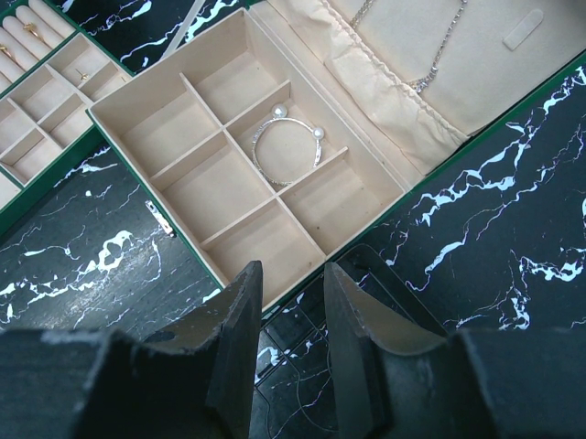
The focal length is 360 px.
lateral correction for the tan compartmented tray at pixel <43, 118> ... left
